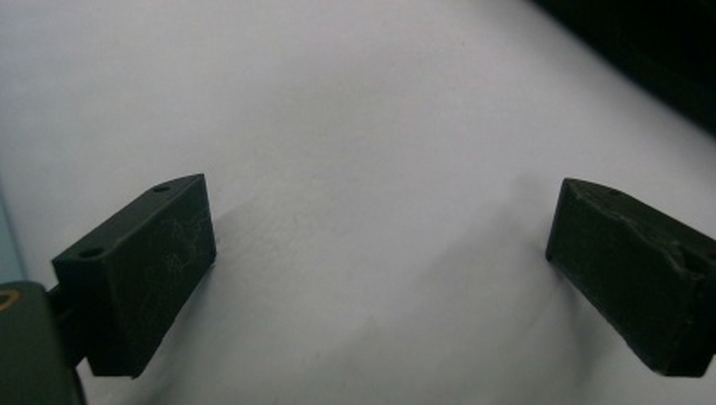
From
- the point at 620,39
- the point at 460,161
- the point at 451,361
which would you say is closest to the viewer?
the point at 451,361

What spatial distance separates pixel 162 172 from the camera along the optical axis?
0.357ft

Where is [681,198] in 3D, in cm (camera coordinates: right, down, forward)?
(9.7, -0.1, 11.0)

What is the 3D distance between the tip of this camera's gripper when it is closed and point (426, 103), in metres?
0.038

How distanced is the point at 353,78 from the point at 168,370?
3.97 inches

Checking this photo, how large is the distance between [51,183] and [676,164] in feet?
0.626

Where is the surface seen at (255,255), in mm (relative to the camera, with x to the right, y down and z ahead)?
(-28, 14, 99)

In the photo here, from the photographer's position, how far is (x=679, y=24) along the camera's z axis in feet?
0.419

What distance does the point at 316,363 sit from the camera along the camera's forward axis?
0.290 feet

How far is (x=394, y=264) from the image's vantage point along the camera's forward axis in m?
0.099

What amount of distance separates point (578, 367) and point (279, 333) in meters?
0.074

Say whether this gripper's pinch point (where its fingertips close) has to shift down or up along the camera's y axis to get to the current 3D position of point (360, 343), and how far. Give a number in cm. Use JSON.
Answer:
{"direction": "down", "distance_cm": 3.3}

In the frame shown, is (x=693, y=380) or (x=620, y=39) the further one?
(x=620, y=39)

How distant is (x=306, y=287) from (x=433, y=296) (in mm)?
33

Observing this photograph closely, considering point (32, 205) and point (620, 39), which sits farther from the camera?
point (620, 39)

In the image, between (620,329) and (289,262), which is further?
(289,262)

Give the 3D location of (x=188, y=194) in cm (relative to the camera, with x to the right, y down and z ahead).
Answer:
(-3.7, -0.2, 8.0)

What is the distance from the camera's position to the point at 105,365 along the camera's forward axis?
6.2 centimetres

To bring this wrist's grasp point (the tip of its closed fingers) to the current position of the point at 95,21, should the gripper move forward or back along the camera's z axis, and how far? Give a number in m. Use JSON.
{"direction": "forward", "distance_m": 0.022}

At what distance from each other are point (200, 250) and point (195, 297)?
0.060ft

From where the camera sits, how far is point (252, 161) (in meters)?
0.111

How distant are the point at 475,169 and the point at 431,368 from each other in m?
0.058

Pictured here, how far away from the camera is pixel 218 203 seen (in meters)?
0.105

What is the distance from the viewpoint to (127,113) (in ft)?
0.384

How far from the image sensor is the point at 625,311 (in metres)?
0.067

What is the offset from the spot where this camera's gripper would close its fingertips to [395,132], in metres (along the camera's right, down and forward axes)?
(0.002, -0.024, 0.005)

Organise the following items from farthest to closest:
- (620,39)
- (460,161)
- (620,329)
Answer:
(620,39) > (460,161) > (620,329)
